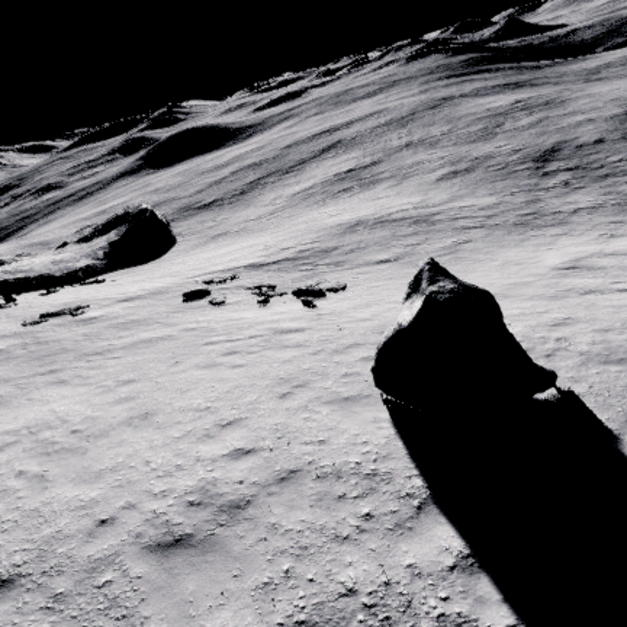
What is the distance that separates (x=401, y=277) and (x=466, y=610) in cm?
1536

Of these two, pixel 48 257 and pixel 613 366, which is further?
pixel 48 257

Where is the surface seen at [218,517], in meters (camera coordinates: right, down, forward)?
(-1.41, 2.96, 6.95)

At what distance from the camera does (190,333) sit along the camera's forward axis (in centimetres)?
1523

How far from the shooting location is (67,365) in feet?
45.4

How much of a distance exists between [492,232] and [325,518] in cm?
2145

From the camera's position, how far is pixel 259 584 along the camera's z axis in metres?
5.88

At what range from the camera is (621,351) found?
34.4ft

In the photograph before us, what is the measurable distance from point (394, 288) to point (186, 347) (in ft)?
27.9

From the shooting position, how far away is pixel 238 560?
622 cm

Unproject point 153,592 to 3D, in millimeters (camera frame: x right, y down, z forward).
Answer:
(-2015, 3461, 5957)

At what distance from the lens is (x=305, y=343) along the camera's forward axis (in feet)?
42.0

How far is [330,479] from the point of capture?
7366 millimetres

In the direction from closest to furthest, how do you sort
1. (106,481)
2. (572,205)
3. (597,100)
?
(106,481) → (572,205) → (597,100)

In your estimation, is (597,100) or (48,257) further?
(597,100)

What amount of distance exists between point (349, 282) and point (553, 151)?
3047cm

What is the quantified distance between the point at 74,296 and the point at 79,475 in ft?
65.4

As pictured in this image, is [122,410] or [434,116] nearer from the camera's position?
[122,410]

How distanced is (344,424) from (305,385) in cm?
189

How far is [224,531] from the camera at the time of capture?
669 cm

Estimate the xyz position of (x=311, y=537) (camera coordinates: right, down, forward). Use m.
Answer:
(-0.05, 2.98, 6.41)

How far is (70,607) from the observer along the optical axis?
5.91 m

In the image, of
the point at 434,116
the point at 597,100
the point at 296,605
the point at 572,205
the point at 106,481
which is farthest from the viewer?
the point at 434,116
